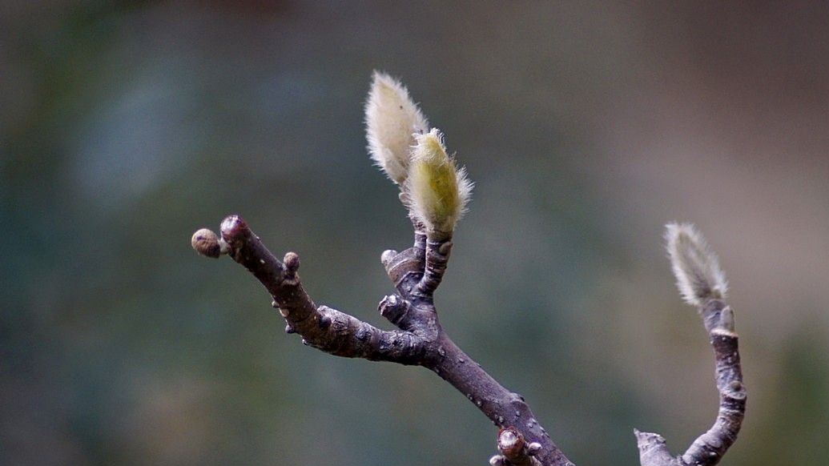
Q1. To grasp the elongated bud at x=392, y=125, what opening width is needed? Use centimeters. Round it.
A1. 1

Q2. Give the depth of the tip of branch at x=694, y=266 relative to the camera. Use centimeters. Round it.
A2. 23

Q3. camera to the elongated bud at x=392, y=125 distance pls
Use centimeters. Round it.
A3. 22

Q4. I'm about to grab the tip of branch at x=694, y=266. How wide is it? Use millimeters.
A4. 8

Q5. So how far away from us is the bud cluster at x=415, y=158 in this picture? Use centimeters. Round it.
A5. 20

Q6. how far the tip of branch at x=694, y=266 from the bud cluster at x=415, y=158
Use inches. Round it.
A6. 2

